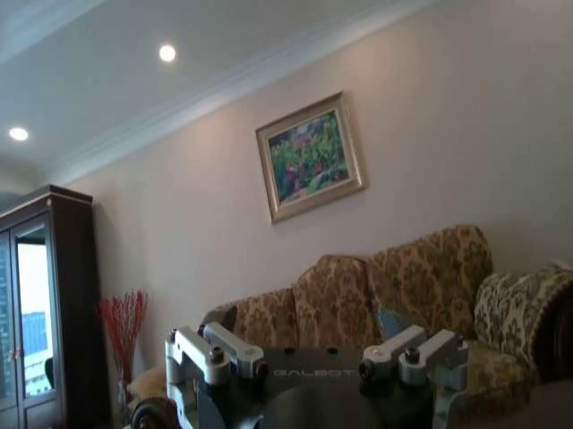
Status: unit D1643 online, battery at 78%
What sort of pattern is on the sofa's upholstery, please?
A floral, damask-like pattern

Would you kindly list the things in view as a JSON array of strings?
["sofa", "framed painting", "dark cabinet with glass doors", "red decorative stems", "ceiling lights", "robot gripper", "wall", "ceiling"]

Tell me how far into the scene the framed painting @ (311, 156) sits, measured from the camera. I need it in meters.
2.42 m.

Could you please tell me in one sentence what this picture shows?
A tilted view of a living room with a patterned sofa, a framed painting on the wall, a dark glass-fronted cabinet and red decorative stems, with a robot gripper in the foreground.

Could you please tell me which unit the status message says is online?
D1643

